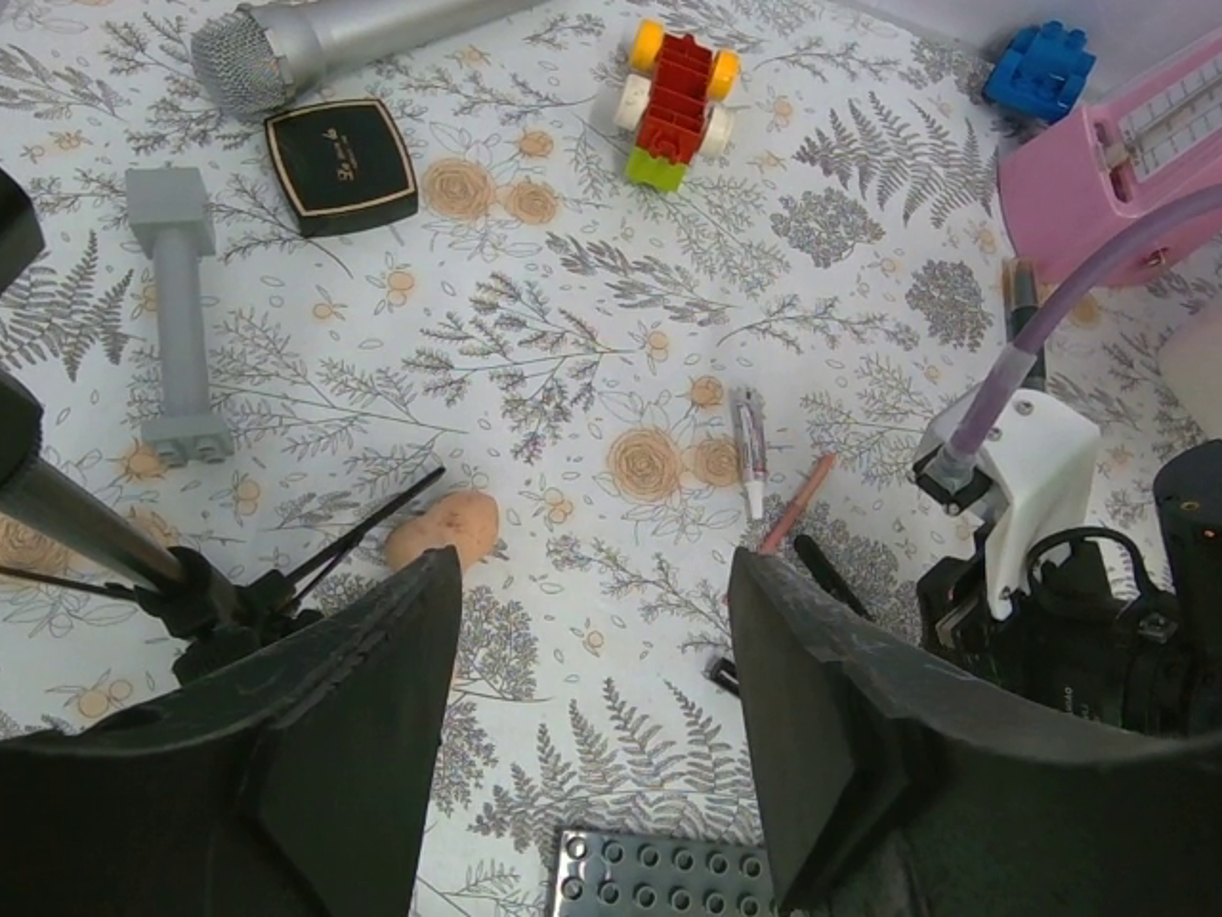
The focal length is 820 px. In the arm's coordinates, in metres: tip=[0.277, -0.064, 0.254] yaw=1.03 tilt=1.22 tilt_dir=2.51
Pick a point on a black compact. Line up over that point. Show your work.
Black compact: pixel (338, 148)
Spot straight below the gripper: (468, 680)
Error right in the picture ~ -0.081 m
Error up in the picture ~ 0.259 m
Picture right, in the arm's axes = (cos(yaw), sin(yaw)) = (cos(1.03), sin(1.03)) = (0.515, 0.857)
Picture up, in the arm's axes = (-sin(yaw), cos(yaw)) = (-0.857, 0.515)
Move = error right * picture right + error up * picture up = -0.081 * (0.515, 0.857) + 0.259 * (-0.857, 0.515) = (-0.264, 0.064) m
New position = tip + move = (0.277, -0.064) + (-0.264, 0.064) = (0.013, 0.000) m
Length of the move = sqrt((-0.264)**2 + 0.064**2) = 0.272 m
Lined up already (within 0.02 m)? 0.272 >= 0.02, so no
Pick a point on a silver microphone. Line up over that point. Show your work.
Silver microphone: pixel (264, 48)
Spot straight below the gripper: (468, 680)
Error right in the picture ~ -0.119 m
Error up in the picture ~ 0.293 m
Picture right, in the arm's axes = (cos(yaw), sin(yaw)) = (cos(1.03), sin(1.03)) = (0.515, 0.857)
Picture up, in the arm's axes = (-sin(yaw), cos(yaw)) = (-0.857, 0.515)
Move = error right * picture right + error up * picture up = -0.119 * (0.515, 0.857) + 0.293 * (-0.857, 0.515) = (-0.312, 0.049) m
New position = tip + move = (0.277, -0.064) + (-0.312, 0.049) = (-0.035, -0.015) m
Length of the move = sqrt((-0.312)**2 + 0.049**2) = 0.316 m
Lined up already (within 0.02 m)? 0.316 >= 0.02, so no
